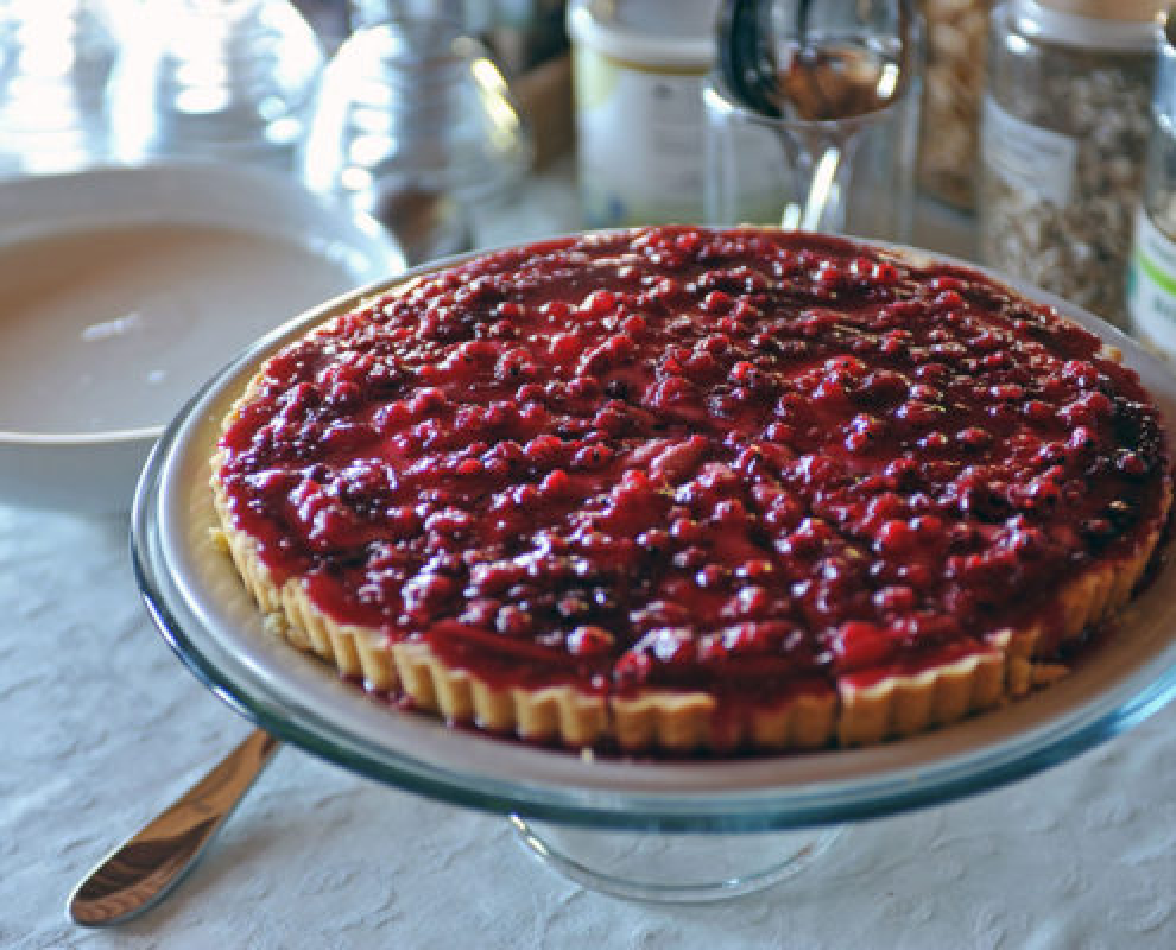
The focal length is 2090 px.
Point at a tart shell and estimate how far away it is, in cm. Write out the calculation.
Pixel: (683, 706)
Opposite edges: (269, 628), (1067, 670)
Size in the image = √((1067 − 269)² + (670 − 628)²) = 799 px
True size ≈ 21.3 cm
Distance from the camera = focal length × true size ÷ size in the image = 2090 × 21.3 ÷ 799 = 55.7 cm
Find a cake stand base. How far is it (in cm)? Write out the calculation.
Pixel: (673, 860)
Opposite edges: (521, 839), (820, 853)
Size in the image = √((820 − 521)² + (853 − 839)²) = 299 px
True size ≈ 9.6 cm
Distance from the camera = focal length × true size ÷ size in the image = 2090 × 9.6 ÷ 299 = 67.1 cm
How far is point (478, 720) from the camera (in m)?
0.56
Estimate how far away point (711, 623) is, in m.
0.57
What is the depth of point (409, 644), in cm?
56.7
